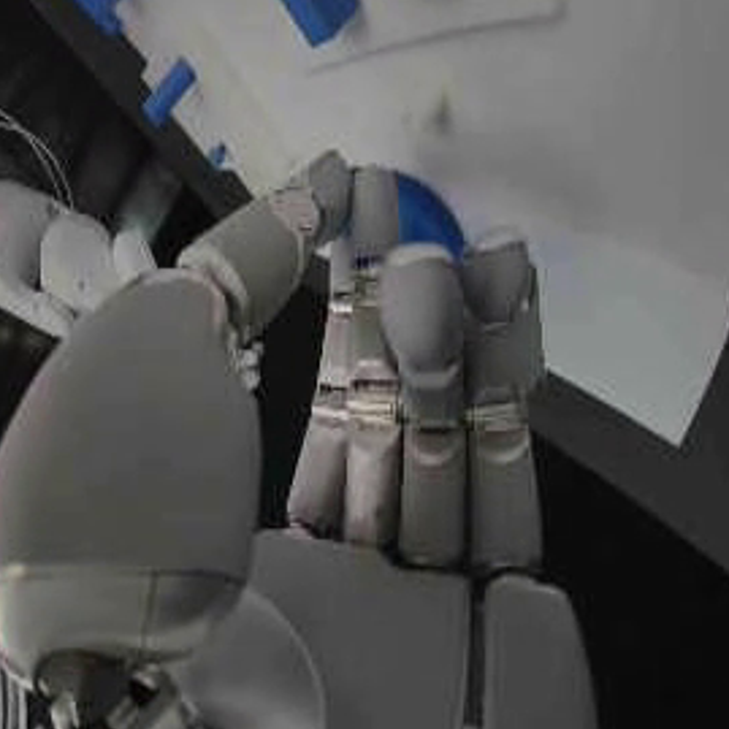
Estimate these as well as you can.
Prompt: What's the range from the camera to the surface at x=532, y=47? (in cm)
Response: 7.9 cm

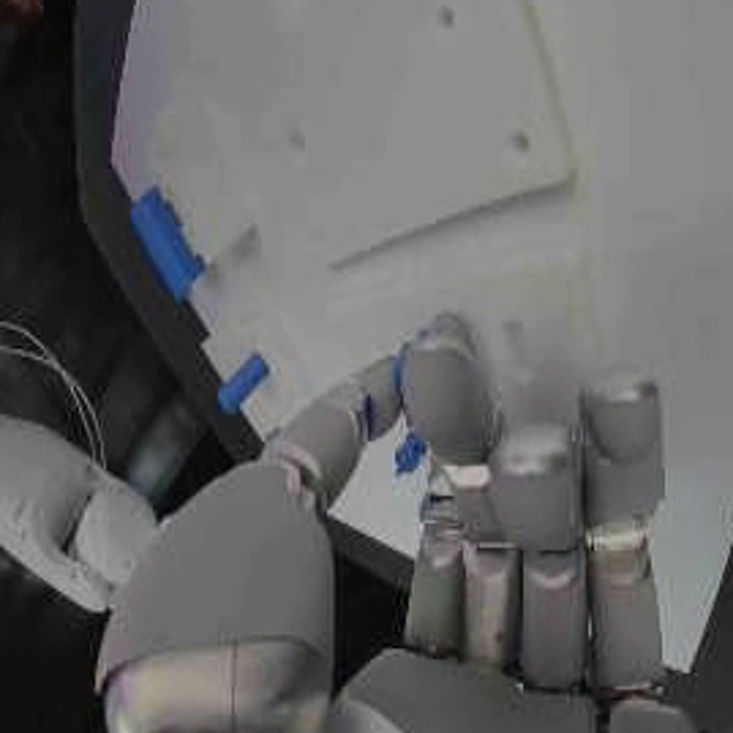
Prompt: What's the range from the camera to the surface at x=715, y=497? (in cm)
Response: 8.7 cm

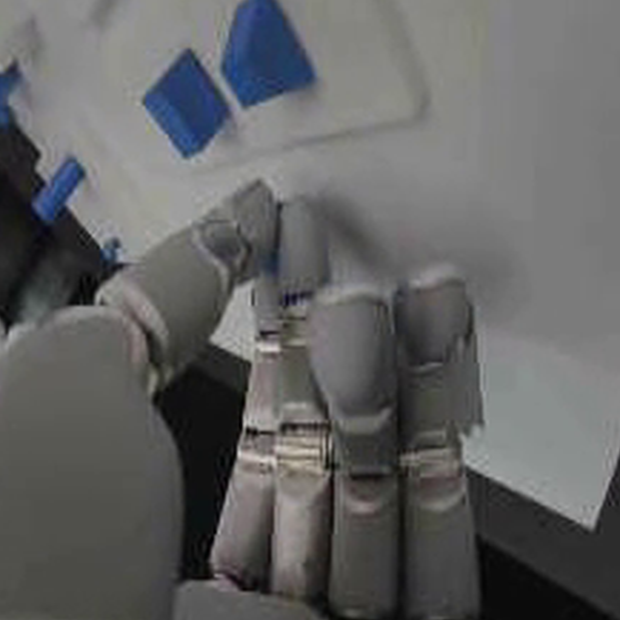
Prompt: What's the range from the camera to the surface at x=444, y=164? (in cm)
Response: 9.6 cm

